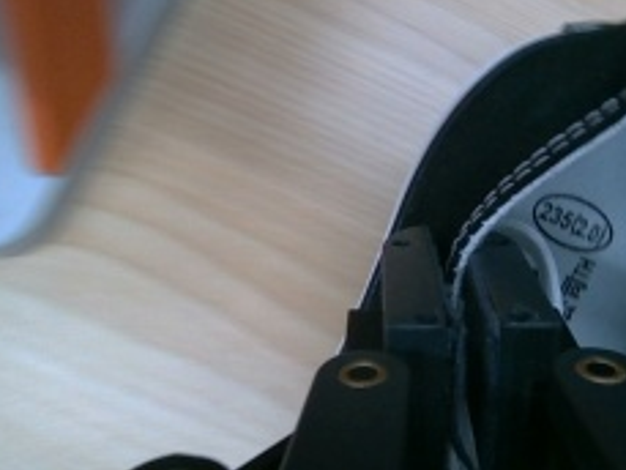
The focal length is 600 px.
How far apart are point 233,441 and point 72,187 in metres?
0.094

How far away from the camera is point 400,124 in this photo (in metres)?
0.190

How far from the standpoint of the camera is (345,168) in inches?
7.48

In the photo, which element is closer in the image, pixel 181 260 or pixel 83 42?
pixel 83 42

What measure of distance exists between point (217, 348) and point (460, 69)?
11.8 cm

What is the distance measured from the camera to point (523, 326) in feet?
0.241

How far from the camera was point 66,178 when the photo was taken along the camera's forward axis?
0.633 feet

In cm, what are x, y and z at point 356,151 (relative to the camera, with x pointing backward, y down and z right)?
(-19.0, -2.7, 1.5)

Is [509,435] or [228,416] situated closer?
[509,435]

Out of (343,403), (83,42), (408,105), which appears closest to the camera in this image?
(343,403)

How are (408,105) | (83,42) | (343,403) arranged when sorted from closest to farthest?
1. (343,403)
2. (83,42)
3. (408,105)

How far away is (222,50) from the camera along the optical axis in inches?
7.91

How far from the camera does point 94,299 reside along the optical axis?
0.193 meters

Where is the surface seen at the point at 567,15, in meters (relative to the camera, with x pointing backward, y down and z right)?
(-0.189, -0.074, 0.085)

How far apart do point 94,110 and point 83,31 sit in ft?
0.086

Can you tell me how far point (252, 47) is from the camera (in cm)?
20.0

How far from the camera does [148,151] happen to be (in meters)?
0.198

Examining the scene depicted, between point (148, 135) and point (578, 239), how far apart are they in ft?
0.445

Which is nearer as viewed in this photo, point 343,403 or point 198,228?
point 343,403

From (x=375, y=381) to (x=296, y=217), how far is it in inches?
4.81

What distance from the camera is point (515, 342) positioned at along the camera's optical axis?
0.241 feet

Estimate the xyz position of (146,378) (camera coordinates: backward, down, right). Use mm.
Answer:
(-187, 43, -49)

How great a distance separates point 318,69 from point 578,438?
158 mm
